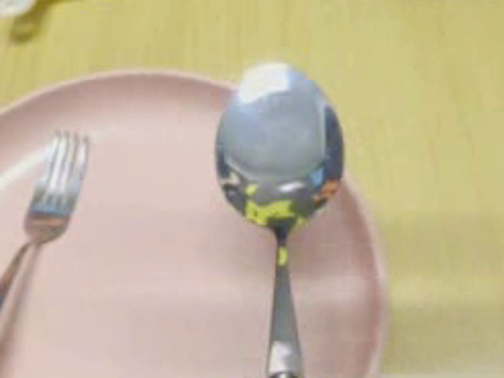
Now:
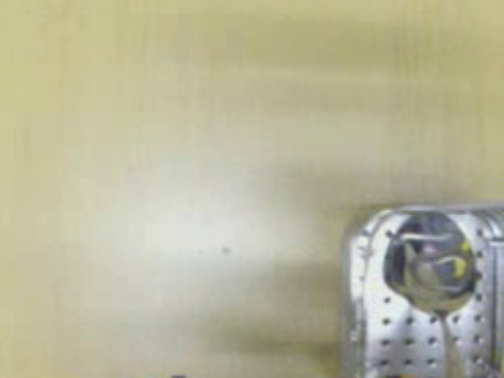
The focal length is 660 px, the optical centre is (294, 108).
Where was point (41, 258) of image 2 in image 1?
[480, 277]
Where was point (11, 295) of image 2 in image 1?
[446, 327]
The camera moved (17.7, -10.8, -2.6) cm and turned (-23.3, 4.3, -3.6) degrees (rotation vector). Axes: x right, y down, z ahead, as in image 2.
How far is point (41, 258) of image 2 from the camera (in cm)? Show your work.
In image 1: (480, 277)
Lens distortion: too large to triangulate
Estimated depth ≈ 29.6 cm
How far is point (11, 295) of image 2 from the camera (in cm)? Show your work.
In image 1: (446, 327)
Lens distortion: too large to triangulate
Estimated depth ≈ 29.1 cm
